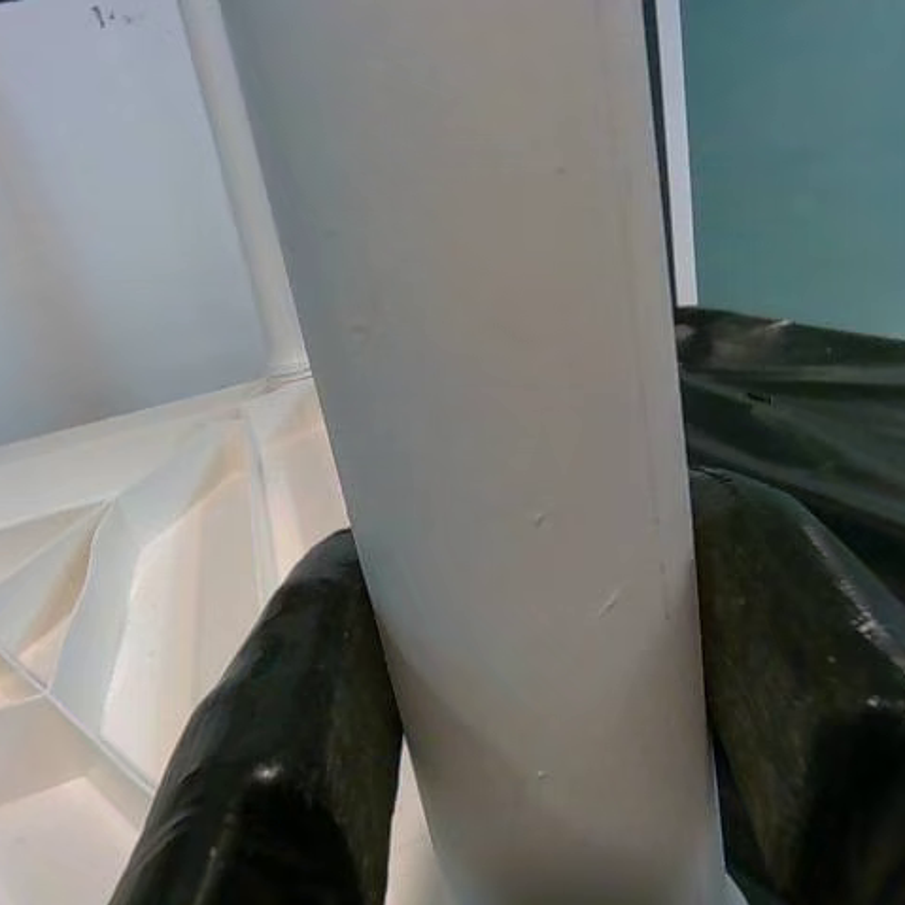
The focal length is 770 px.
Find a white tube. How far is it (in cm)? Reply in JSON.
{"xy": [456, 146], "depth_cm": 5.9}
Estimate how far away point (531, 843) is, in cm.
7.6
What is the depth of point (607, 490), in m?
0.066
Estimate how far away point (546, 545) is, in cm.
6.6
